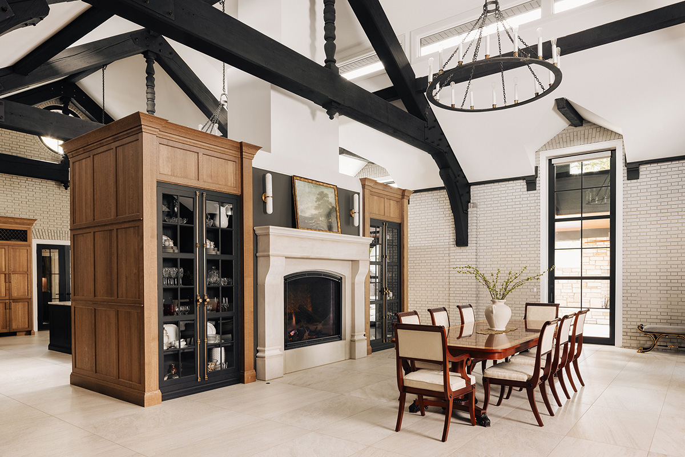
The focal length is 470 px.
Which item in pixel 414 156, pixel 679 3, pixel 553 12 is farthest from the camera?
pixel 414 156

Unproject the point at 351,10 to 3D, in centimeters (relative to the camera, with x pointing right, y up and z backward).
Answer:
(15, 355, -768)

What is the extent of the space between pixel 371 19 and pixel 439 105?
8.61 ft

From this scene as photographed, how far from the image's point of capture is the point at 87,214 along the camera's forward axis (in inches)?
211

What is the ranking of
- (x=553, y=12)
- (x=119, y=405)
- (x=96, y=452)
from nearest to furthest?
(x=96, y=452) < (x=119, y=405) < (x=553, y=12)

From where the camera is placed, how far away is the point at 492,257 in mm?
9578

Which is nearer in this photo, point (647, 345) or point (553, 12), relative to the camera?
point (553, 12)

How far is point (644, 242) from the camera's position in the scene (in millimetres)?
8047

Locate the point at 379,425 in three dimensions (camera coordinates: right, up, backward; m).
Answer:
(0.32, -1.69, -4.04)

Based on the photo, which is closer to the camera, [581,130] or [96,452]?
[96,452]

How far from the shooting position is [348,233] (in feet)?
23.7

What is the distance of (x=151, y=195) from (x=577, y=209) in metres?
7.67

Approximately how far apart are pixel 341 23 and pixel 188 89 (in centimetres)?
332

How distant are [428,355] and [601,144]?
6.68 metres

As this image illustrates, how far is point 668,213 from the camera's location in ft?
25.8

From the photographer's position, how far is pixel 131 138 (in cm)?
476

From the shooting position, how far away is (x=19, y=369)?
21.0 feet

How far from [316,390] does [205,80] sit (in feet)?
21.8

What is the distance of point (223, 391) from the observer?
204 inches

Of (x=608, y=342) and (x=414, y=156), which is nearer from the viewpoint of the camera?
(x=608, y=342)

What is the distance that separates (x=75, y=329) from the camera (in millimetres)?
5496

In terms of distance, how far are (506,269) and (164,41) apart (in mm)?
7782

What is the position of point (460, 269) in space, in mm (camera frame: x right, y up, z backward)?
(2482, -871, -9922)
